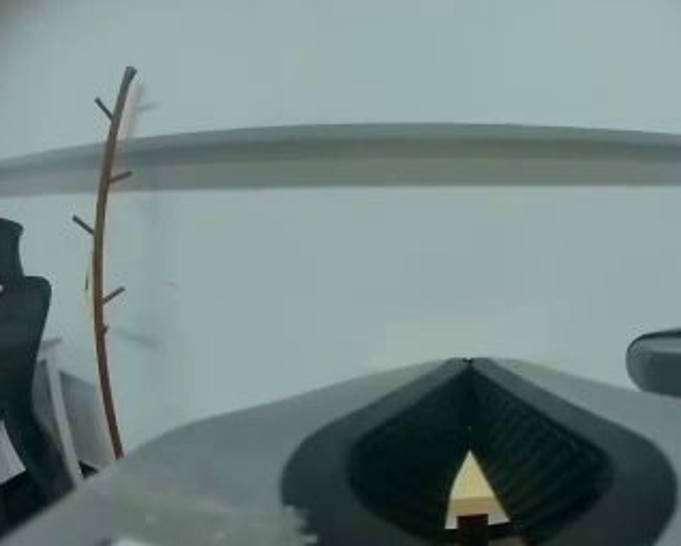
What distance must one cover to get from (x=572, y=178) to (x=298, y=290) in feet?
3.177

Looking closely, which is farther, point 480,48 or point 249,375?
point 249,375

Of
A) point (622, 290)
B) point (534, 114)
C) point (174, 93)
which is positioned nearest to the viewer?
point (534, 114)

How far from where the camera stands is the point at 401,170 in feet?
3.199

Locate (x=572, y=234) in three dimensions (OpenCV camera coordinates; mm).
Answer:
(725, -94, 846)

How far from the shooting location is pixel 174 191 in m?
1.193

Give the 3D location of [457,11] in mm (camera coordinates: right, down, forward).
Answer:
(315, -823, 760)

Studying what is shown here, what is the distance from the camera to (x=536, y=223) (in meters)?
0.876

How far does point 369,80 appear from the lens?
2.763 ft

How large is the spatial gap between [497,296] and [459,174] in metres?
0.408

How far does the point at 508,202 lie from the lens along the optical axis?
0.895m

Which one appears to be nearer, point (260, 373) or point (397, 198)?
point (397, 198)

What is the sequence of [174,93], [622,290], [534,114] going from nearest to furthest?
[534,114], [622,290], [174,93]

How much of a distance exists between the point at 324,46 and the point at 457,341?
3.328 feet

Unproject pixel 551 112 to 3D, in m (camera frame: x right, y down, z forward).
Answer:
(0.584, -0.450, 0.704)

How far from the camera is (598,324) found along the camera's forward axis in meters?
0.845

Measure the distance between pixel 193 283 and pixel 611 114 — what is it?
58.51 inches

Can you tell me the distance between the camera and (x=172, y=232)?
1197 millimetres

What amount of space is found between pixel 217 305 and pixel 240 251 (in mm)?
199

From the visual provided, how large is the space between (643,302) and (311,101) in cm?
128.0

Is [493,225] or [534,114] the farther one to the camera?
[493,225]

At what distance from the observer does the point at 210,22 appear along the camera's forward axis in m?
0.994

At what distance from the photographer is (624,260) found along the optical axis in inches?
31.63
